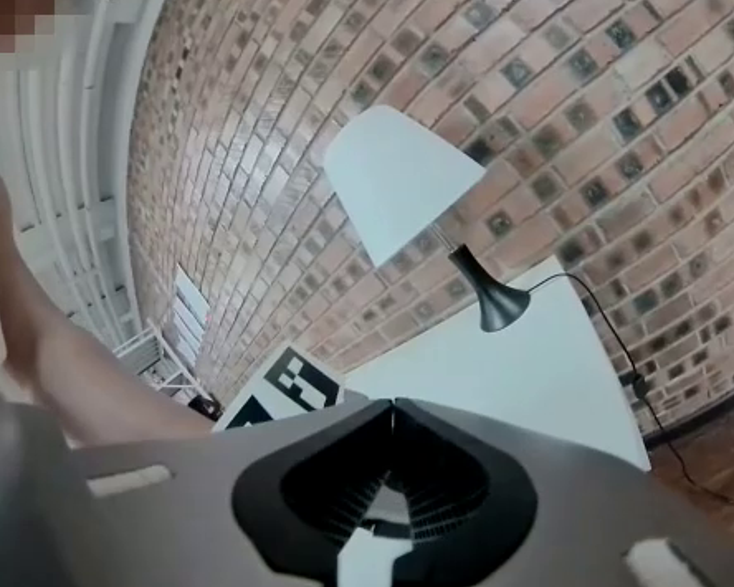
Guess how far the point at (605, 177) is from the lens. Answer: 28.1 centimeters.
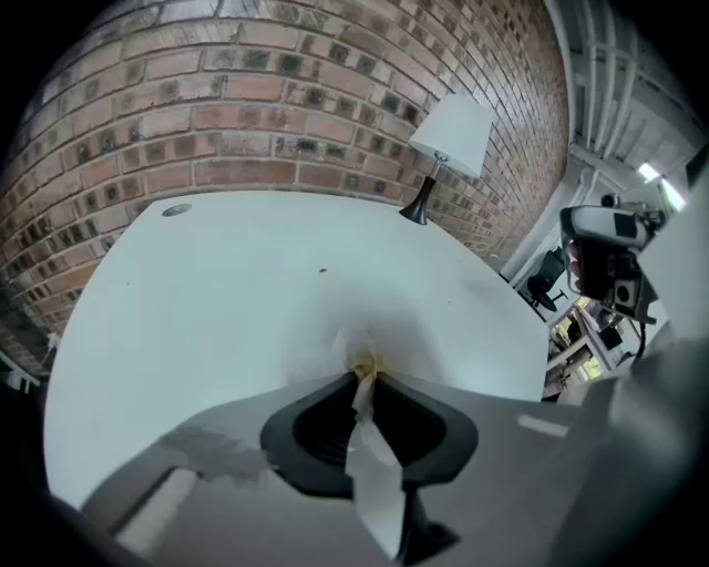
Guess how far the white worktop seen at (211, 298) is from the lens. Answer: 12.4 centimeters.
